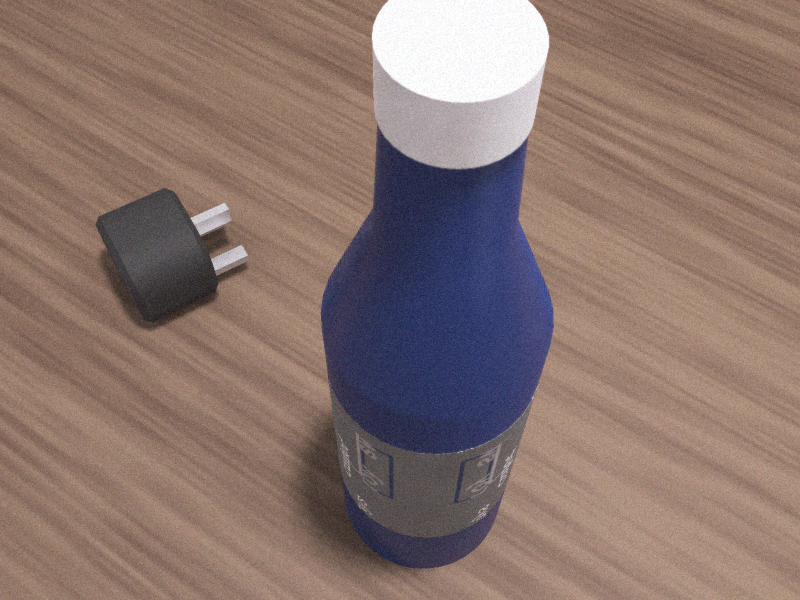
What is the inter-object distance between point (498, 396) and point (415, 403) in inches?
0.80

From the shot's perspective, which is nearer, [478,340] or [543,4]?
[478,340]

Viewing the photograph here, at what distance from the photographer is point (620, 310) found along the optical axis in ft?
1.299

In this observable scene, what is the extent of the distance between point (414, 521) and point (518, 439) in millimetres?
47

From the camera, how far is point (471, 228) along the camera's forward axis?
17.9 cm

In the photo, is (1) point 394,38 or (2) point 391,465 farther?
(2) point 391,465

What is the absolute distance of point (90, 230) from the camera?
1.364 feet

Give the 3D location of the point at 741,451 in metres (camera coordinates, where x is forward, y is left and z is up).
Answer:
(0.363, -0.136, -0.060)

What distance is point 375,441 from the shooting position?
24.4 cm

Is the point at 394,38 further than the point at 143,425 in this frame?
No

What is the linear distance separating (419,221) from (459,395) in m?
0.054

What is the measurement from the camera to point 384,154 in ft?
0.566

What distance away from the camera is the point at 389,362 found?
21.2 centimetres

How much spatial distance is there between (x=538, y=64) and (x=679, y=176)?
30.3 centimetres

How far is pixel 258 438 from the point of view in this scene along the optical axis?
364 millimetres

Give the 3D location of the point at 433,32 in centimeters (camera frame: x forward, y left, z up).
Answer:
(15.6, -0.6, 4.6)

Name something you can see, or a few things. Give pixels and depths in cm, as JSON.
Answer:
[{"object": "bottle", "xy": [440, 282], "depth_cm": 19.4}]

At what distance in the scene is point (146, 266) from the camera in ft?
1.179
